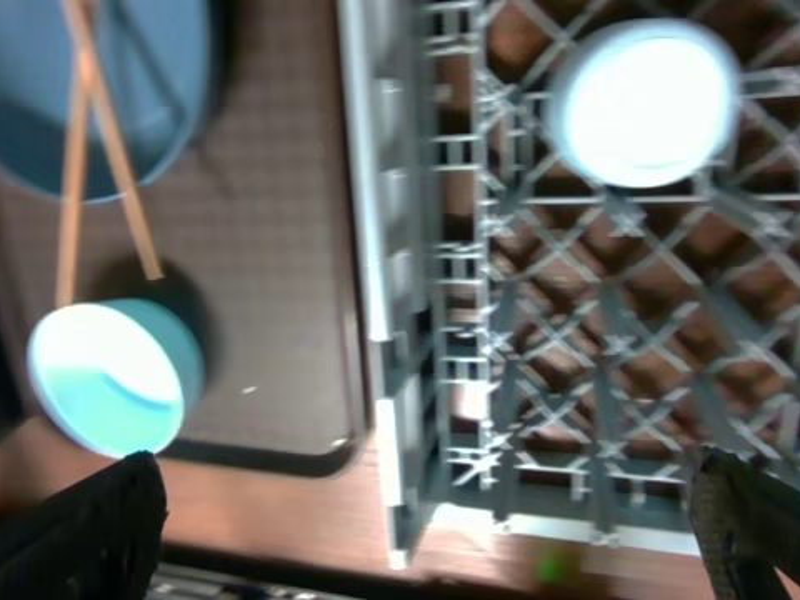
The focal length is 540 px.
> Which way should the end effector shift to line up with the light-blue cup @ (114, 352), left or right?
It's left for the light-blue cup @ (114, 352).
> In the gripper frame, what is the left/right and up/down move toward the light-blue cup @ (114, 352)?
The gripper should go 23.6 cm to the left and 14.1 cm down.
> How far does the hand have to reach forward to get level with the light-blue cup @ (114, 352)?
28.9 cm along the approach axis.
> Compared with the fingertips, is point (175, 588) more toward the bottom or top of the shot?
Point (175, 588) is nearer the bottom of the shot than the fingertips.
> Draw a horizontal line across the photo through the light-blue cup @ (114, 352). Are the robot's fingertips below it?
Yes.
